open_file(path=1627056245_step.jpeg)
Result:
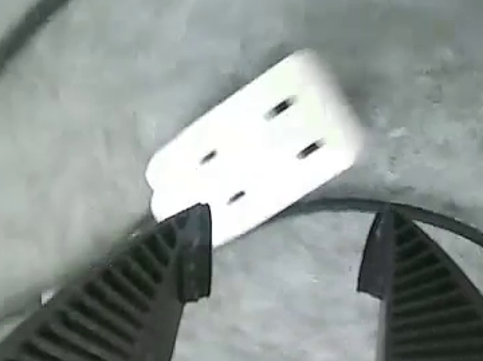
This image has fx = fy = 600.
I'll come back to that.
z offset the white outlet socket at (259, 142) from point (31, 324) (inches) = 2
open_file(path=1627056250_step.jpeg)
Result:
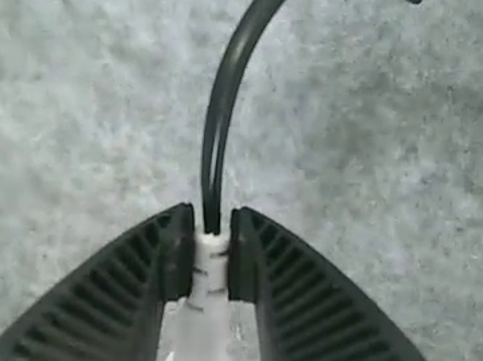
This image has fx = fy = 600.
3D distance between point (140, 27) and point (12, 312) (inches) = 4
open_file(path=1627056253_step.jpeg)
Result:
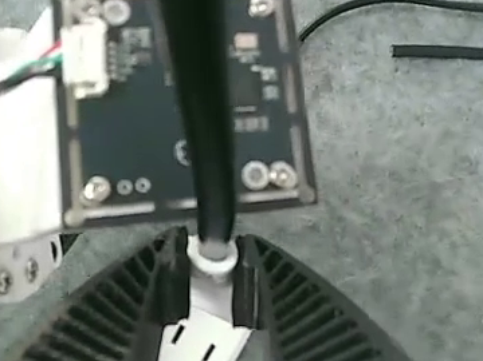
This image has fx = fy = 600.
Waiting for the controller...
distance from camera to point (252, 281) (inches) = 4
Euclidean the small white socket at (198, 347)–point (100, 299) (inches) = 5
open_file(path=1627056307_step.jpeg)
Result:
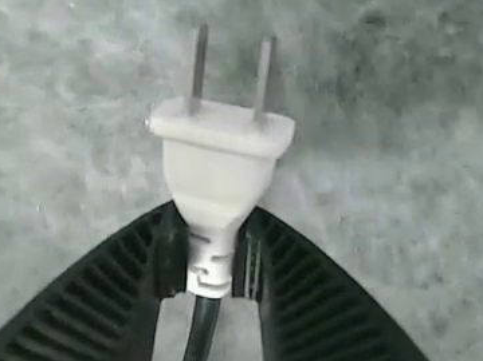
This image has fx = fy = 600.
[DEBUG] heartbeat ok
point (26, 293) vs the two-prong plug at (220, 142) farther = point (26, 293)
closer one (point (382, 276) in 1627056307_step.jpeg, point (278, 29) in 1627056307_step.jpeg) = point (278, 29) in 1627056307_step.jpeg
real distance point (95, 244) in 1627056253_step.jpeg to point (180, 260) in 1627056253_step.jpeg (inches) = 5
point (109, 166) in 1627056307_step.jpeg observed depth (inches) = 6
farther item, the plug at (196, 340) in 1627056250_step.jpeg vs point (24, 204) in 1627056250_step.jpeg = point (24, 204) in 1627056250_step.jpeg
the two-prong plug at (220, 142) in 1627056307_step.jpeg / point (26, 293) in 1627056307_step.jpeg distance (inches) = 3
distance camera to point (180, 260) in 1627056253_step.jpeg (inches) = 4
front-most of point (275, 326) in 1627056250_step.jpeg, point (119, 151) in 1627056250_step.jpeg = point (275, 326) in 1627056250_step.jpeg
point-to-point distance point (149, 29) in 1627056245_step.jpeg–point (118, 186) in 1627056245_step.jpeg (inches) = 2
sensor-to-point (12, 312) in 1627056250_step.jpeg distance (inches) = 8
